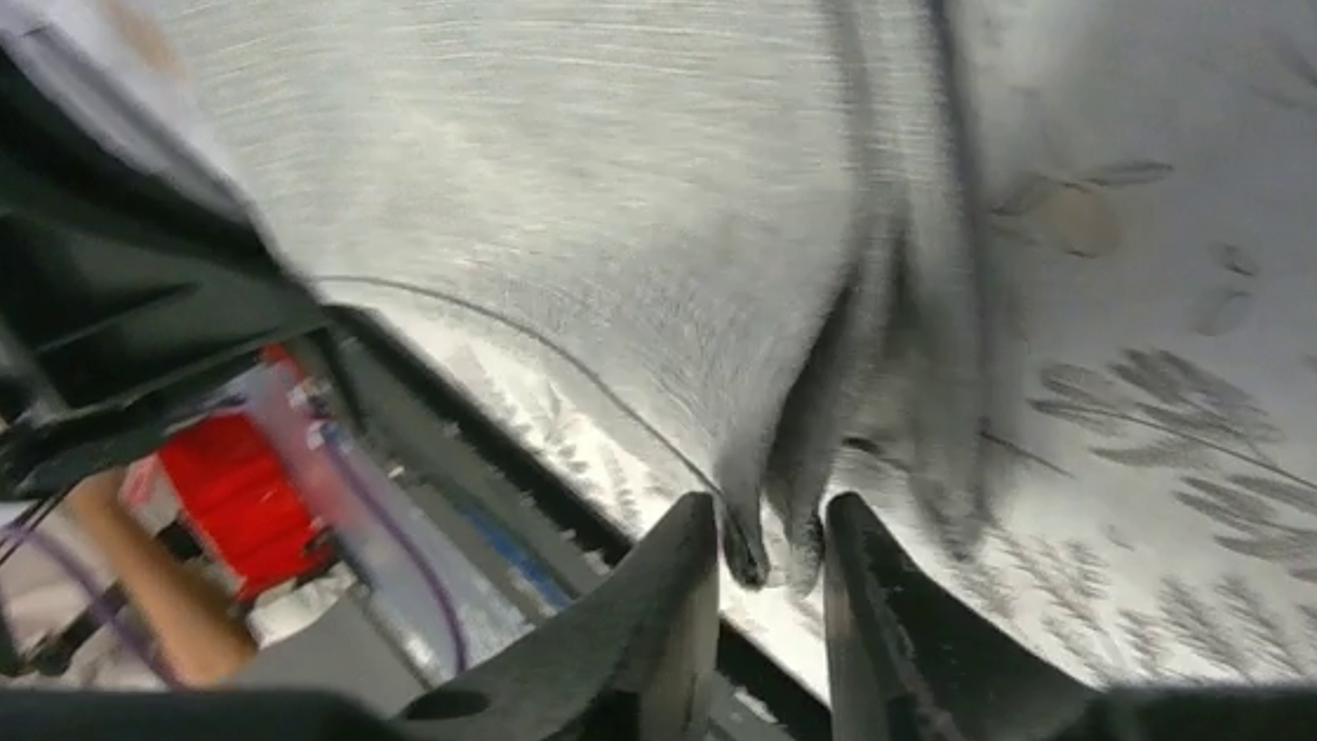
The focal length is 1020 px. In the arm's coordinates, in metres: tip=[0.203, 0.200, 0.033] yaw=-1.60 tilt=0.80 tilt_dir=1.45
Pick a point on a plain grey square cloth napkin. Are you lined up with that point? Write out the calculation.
Plain grey square cloth napkin: pixel (553, 27)
Spot straight below the gripper: (839, 454)
Error right in the image ≈ -0.074 m
Error up in the image ≈ 0.040 m
Image right, in the arm's axes = (cos(yaw), sin(yaw)) = (cos(-1.60), sin(-1.60)) = (-0.029, -1.000)
Image up, in the arm's axes = (-sin(yaw), cos(yaw)) = (1.000, -0.029)
Move = error right × image right + error up × image up = -0.074 × (-0.029, -1.000) + 0.040 × (1.000, -0.029) = (0.042, 0.073) m
New position = tip + move = (0.203, 0.200) + (0.042, 0.073) = (0.245, 0.273) m
Length of the move = √(0.042² + 0.073²) = 0.084 m
Lined up (within 0.02 m)? 0.084 ≥ 0.02, so no
